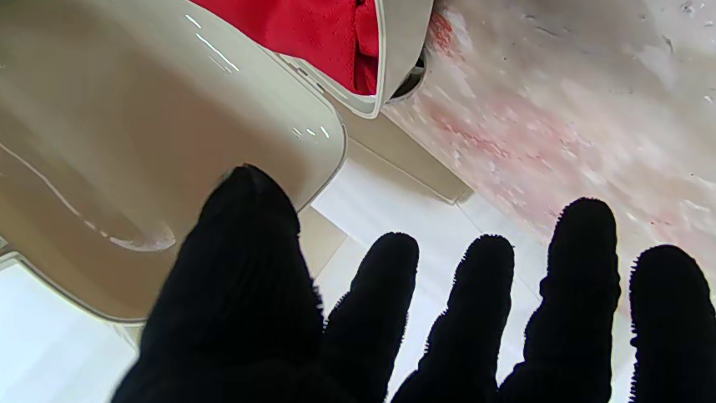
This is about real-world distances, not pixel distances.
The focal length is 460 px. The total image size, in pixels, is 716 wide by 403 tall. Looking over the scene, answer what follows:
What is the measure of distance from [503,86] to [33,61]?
1.058ft

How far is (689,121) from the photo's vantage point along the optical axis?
19.2cm

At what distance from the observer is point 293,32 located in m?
0.261

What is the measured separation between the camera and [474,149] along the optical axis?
38.6 cm

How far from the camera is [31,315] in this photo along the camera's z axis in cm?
47.2

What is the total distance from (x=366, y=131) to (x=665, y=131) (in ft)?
1.137

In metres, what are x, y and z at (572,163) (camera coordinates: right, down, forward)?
(0.141, -0.025, 0.290)

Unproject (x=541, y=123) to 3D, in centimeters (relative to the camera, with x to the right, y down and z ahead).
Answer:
(11.5, -4.9, 27.9)

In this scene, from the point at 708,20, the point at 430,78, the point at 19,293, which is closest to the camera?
the point at 708,20

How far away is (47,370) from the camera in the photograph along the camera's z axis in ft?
1.514

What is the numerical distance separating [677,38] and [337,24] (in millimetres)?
158

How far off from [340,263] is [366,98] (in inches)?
10.00

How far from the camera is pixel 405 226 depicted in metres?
0.536

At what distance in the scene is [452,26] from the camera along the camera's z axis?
0.264 metres

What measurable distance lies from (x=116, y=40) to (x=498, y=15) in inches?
11.19

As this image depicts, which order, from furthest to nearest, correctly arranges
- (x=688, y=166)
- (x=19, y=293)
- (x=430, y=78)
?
(x=19, y=293), (x=430, y=78), (x=688, y=166)

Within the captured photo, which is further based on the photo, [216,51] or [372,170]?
[372,170]

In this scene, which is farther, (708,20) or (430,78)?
(430,78)

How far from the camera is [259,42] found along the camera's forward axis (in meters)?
0.277

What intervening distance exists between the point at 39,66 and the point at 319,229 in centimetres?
28.6

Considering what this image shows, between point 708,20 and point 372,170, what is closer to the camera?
point 708,20

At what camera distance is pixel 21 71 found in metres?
0.324

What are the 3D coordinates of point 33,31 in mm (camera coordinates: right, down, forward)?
(-234, -123, 341)
